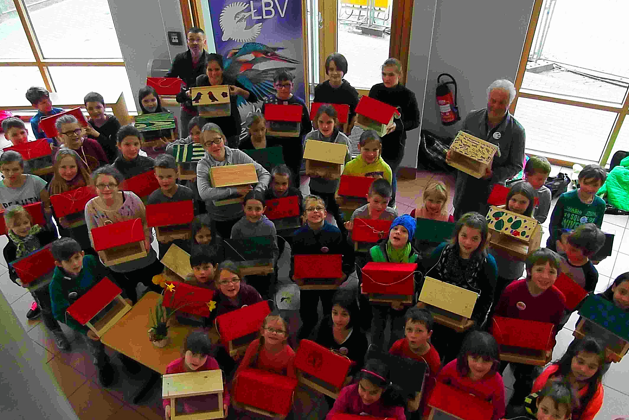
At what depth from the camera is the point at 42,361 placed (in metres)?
0.52

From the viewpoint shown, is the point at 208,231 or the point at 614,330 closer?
the point at 614,330

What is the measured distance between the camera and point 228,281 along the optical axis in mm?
2667

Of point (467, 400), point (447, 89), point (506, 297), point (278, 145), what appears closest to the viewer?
point (467, 400)

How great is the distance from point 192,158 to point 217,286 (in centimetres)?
122

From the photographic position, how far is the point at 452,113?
4.95 meters

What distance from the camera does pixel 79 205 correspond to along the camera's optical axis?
323 centimetres

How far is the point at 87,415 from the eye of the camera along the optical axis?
9.51 ft

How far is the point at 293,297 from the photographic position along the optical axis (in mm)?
3676

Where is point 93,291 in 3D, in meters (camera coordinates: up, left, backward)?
(-0.48, 1.31, -2.65)

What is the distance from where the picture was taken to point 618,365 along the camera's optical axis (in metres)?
3.19

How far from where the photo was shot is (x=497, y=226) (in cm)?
288

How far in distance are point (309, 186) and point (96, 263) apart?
1763 mm

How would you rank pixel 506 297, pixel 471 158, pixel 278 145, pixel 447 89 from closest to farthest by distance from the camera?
pixel 506 297
pixel 471 158
pixel 278 145
pixel 447 89

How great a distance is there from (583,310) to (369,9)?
6387 millimetres

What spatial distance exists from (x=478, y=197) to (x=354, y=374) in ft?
5.86

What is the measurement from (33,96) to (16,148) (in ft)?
3.28

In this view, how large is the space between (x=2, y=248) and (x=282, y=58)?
353 cm

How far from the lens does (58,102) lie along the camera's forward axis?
5.84 m

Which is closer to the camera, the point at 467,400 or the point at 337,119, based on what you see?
the point at 467,400

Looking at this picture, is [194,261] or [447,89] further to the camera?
[447,89]

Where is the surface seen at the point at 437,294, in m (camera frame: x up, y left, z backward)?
(-0.46, -0.68, -2.46)

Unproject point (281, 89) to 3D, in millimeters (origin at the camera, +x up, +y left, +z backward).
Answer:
(1026, 284, -3813)
